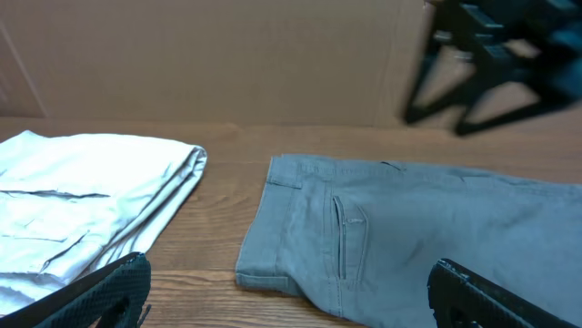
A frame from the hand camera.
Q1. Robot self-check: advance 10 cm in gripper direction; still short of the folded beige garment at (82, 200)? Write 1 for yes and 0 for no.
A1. 1

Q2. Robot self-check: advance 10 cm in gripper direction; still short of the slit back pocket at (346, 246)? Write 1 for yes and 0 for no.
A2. 1

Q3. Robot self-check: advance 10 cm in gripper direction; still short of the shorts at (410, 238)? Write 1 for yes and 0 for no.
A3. 1

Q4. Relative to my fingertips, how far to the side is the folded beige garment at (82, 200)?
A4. left 22.3 cm

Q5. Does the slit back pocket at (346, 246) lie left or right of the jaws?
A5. right

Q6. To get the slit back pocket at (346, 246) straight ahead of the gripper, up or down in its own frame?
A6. down

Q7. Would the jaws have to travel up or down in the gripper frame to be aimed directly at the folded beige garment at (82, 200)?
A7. down

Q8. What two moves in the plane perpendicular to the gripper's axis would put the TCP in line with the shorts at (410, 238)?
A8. right 12.9 cm, down 14.0 cm

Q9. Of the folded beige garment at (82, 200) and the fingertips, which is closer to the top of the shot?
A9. the folded beige garment at (82, 200)

